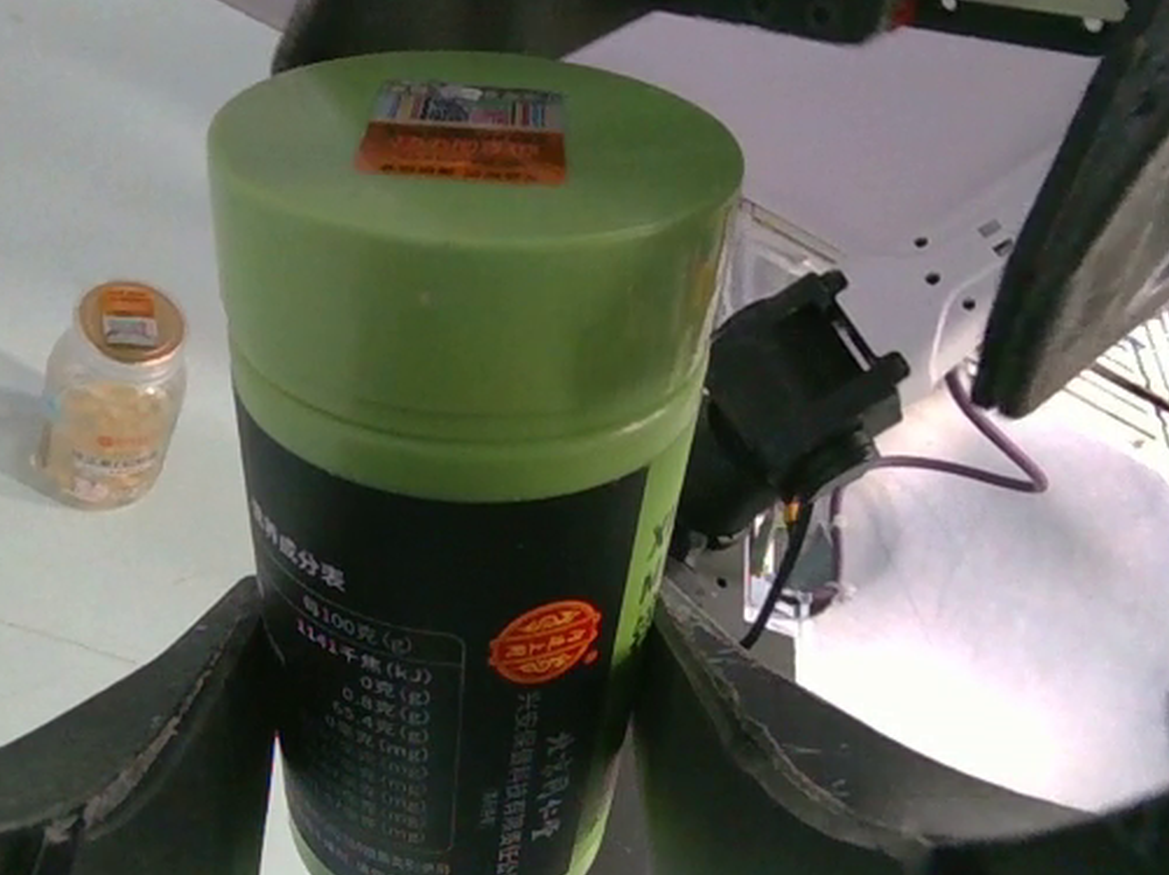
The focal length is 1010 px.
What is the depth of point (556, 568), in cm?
9.8
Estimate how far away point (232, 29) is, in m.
0.616
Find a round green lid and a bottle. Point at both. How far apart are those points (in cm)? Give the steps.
Round green lid: at (474, 199), depth ≈ 8.0 cm
Bottle: at (117, 381), depth ≈ 35.2 cm
Gap in the image plane ≈ 12.7 cm
Depth gap = 35.2 - 8.0 = 27.2 cm
Distance = sqrt(gap in the image plane^2 + depth gap^2) = sqrt(12.7^2 + 27.2^2) = 30.0 cm
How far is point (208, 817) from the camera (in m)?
0.099
